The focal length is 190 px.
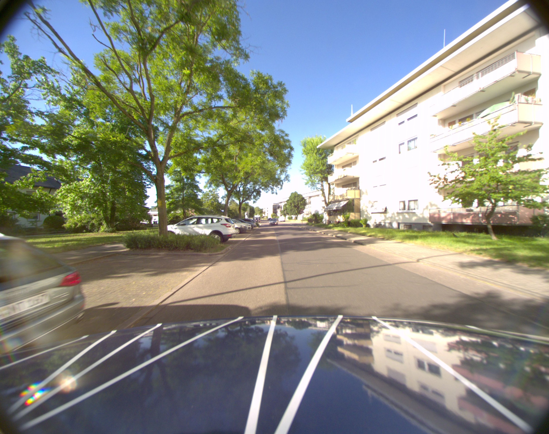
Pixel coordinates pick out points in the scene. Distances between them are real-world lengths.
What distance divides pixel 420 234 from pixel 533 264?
28.0 ft

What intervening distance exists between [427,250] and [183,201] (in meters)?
33.3

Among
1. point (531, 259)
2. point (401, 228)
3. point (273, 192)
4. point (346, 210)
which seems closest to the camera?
point (531, 259)

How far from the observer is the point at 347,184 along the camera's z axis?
26.4m

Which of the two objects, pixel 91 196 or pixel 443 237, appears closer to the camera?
pixel 443 237

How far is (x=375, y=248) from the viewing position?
967 cm

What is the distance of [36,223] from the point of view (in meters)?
25.9

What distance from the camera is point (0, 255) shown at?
6.89ft

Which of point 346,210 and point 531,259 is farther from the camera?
point 346,210

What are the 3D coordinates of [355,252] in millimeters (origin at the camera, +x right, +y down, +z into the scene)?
(3740, 1533, 9026)

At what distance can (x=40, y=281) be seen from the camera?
7.01 ft

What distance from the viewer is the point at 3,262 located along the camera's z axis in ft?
6.66

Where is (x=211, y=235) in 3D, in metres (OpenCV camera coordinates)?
(-3.20, 0.83, 9.66)

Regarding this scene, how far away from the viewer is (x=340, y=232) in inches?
753

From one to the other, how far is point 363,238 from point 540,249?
24.7 ft

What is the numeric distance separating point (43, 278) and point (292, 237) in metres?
14.0

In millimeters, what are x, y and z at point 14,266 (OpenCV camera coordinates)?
(-2820, 504, 2080)

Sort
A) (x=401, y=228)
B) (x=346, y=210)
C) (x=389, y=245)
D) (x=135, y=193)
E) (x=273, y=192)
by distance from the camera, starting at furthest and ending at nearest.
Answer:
(x=273, y=192) > (x=346, y=210) > (x=135, y=193) > (x=401, y=228) > (x=389, y=245)

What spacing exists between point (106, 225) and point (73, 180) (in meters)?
5.14

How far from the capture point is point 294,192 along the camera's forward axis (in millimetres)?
75830

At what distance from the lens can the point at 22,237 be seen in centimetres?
1668

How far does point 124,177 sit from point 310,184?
2330cm

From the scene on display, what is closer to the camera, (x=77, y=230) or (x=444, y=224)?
(x=444, y=224)
